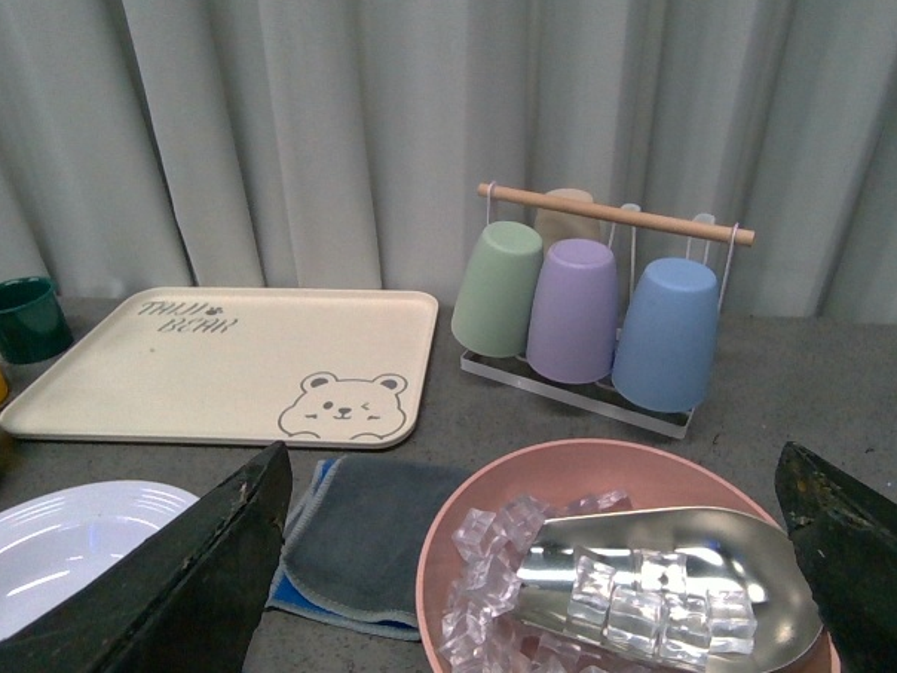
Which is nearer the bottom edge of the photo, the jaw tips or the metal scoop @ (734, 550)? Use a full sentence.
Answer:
The metal scoop @ (734, 550) is closer to the bottom edge than the jaw tips.
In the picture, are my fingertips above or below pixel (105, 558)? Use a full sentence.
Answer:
The fingertips appear above pixel (105, 558) in the picture.
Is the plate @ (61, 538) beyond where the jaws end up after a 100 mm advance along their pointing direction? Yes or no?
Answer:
yes
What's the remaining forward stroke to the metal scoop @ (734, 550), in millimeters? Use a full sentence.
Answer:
Moving straight along its axis, the tool tip reaches the level of the metal scoop @ (734, 550) after 128 mm.
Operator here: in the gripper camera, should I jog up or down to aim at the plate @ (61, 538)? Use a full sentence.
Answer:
In the wrist camera image, pointing straight at the plate @ (61, 538) requires the gripper to move down.
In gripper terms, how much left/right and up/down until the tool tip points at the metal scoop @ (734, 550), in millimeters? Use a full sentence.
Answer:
In the plane perpendicular to the gripper's axis, the tool must move to align with the metal scoop @ (734, 550) by 126 mm to the right and 183 mm down.
